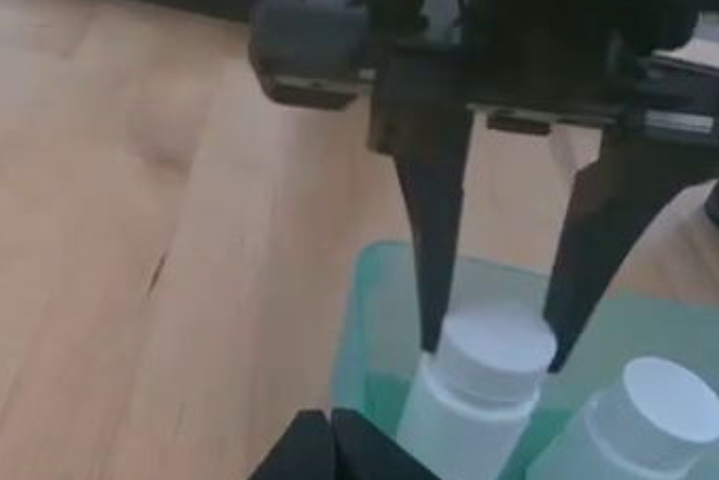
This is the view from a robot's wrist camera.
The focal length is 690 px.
Input: left or right: which way does the bottle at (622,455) go to reach the round cap at (499,345)?
Output: left
Input: Does the round cap at (499,345) have a width larger than 65 mm? Write 1 for yes and 0 for no.
Output: 0
Input: To land on the bottle, should the round cap at (499,345) move up or down on screen?
Output: down
